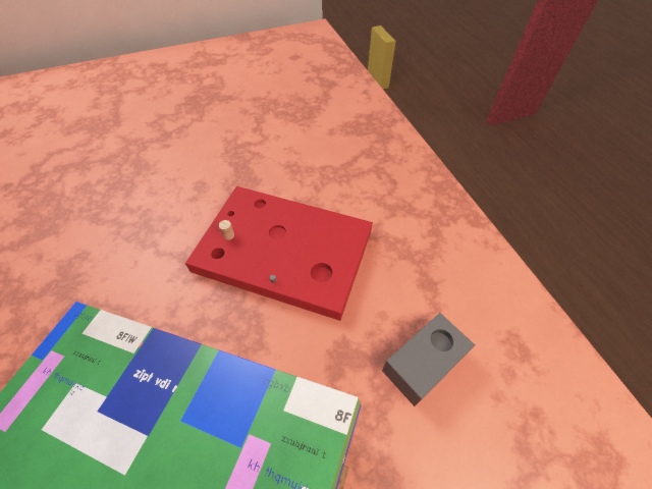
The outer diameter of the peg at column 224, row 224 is 1 centimetre.
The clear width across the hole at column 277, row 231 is 2 centimetres.
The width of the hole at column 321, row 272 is 2 centimetres.
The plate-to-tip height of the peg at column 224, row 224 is 2 centimetres.
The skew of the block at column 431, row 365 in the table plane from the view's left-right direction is 40 deg.
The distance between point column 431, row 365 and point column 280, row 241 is 18 centimetres.
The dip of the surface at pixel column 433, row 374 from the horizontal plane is 0 deg.
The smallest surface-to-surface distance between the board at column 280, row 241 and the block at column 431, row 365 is 6 centimetres.
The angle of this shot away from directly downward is 35 deg.
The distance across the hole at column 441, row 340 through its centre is 2 centimetres.
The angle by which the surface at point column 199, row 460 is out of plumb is 80 deg.
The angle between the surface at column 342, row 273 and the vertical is 90 deg.
